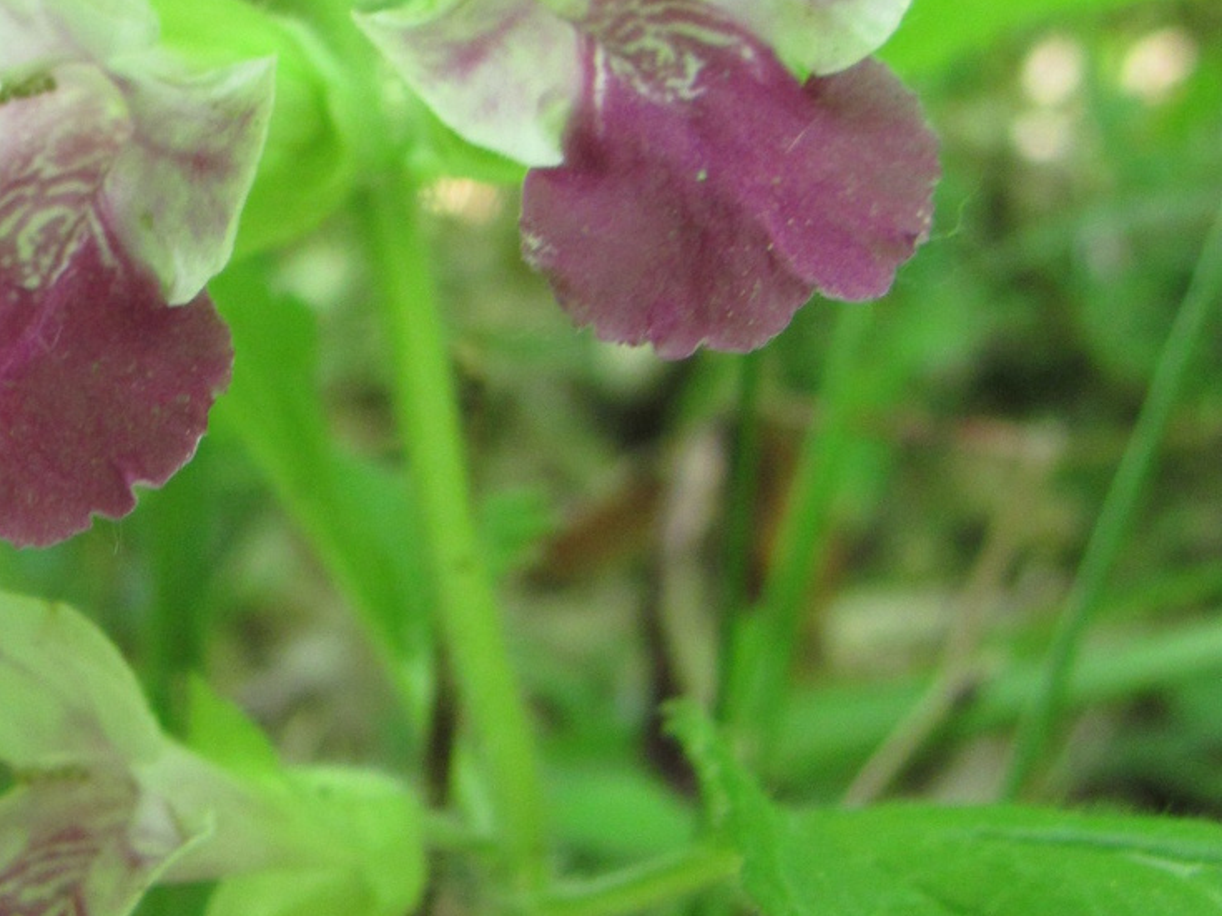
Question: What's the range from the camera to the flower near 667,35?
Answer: 17.1 centimeters

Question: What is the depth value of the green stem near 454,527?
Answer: 18.8 centimeters

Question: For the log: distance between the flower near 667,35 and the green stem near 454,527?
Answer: 3.5 centimeters

